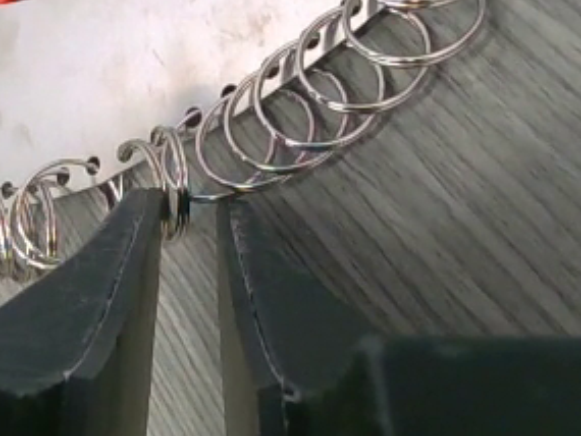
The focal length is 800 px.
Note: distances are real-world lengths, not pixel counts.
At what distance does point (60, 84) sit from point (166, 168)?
40mm

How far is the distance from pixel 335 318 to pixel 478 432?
0.057m

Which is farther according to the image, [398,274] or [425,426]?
[398,274]

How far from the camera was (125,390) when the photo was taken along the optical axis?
0.095m

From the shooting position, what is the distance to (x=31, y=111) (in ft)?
0.604

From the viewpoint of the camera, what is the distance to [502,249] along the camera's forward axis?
12.7 cm

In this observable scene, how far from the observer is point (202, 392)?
0.156 metres

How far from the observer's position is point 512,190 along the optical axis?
0.126 m

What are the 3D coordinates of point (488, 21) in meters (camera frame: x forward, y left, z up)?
(0.129, -0.031, 0.032)

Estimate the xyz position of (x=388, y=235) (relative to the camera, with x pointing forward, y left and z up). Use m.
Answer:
(0.137, -0.016, -0.003)

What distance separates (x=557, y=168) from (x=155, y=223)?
0.211 feet

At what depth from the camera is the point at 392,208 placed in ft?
0.449

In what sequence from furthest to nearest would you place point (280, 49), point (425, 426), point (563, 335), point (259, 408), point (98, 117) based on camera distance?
1. point (98, 117)
2. point (280, 49)
3. point (563, 335)
4. point (259, 408)
5. point (425, 426)

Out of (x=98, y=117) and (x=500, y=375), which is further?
(x=98, y=117)

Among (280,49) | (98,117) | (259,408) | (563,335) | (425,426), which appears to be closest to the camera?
(425,426)

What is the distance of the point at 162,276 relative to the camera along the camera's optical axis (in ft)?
0.535

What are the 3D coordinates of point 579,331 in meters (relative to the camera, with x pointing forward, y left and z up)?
(0.121, -0.041, -0.016)

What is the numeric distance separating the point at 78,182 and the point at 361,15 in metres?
0.075

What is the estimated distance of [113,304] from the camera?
3.65 inches

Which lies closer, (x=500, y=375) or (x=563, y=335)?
(x=500, y=375)

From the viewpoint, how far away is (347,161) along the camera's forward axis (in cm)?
14.2

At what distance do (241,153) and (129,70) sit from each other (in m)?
0.037
